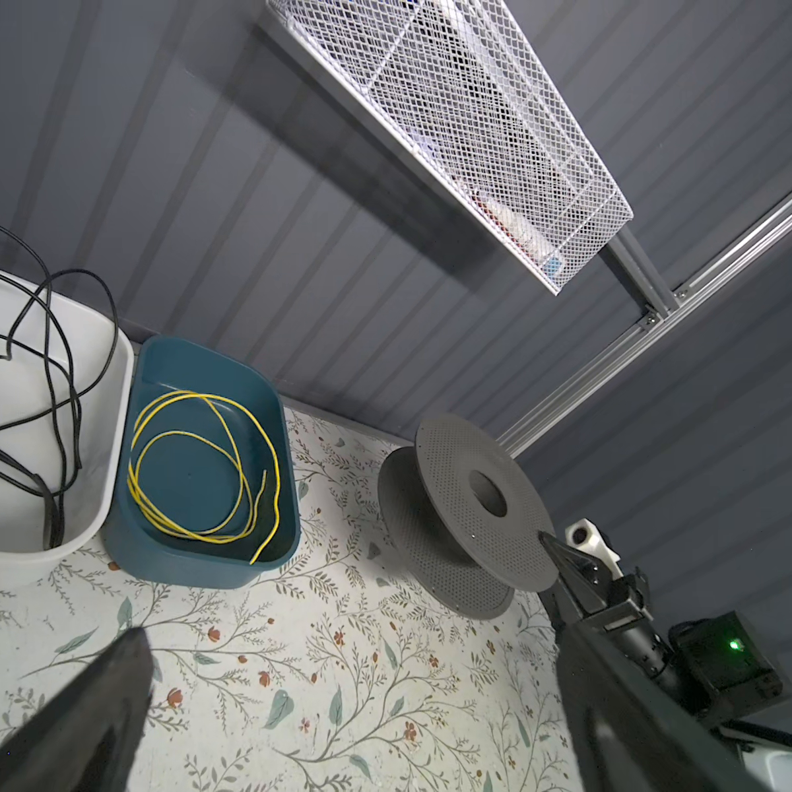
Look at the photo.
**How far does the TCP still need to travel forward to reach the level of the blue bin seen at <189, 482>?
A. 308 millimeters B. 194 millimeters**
A

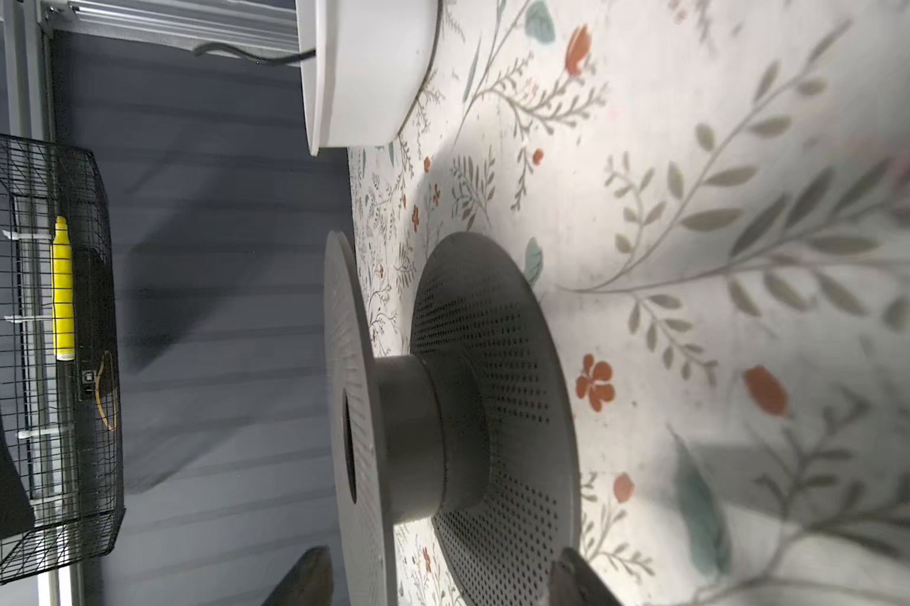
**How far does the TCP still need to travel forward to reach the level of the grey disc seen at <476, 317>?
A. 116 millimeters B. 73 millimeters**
A

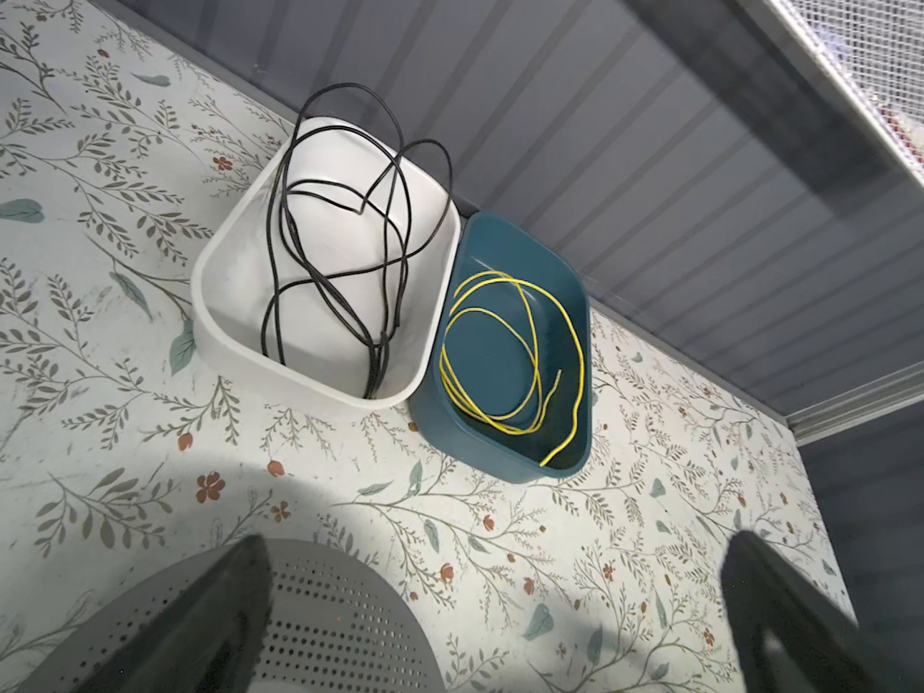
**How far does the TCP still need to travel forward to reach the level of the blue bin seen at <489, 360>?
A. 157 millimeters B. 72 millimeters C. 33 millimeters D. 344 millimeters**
D

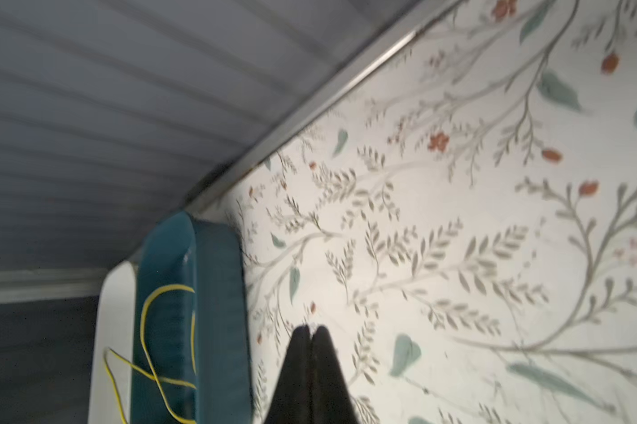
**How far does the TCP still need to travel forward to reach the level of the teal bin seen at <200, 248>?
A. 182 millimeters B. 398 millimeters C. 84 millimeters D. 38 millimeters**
A

